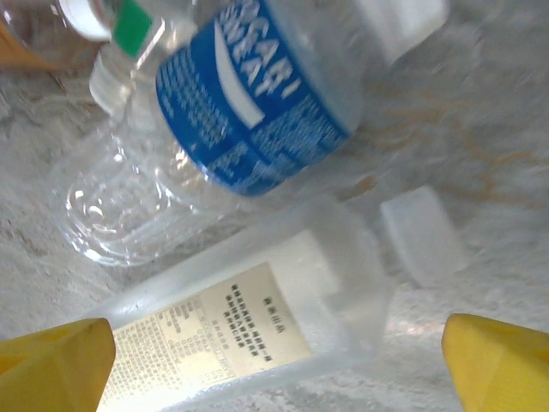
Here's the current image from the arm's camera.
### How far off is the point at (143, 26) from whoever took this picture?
Looks like 0.136 m.

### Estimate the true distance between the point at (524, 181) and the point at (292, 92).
About 0.094 m, straight-line.

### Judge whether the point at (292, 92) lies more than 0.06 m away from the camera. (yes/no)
Yes.

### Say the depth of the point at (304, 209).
Its depth is about 0.150 m.

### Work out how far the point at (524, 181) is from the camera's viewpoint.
0.123 m or so.

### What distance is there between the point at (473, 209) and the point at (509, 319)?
I get 0.046 m.

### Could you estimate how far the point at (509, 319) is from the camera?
The point at (509, 319) sits about 0.130 m away.

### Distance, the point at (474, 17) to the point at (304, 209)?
Straight line: 0.098 m.

